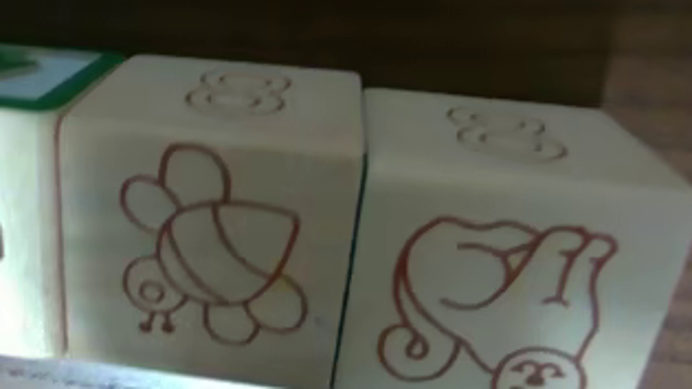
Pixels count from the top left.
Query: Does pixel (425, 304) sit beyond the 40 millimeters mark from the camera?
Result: yes
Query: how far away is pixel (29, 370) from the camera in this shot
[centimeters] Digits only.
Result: 11.3
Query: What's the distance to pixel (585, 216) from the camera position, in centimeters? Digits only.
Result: 7.1
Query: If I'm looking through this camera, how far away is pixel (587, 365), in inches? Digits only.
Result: 3.0
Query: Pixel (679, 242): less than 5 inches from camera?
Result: yes
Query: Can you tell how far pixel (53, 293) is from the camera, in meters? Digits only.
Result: 0.073
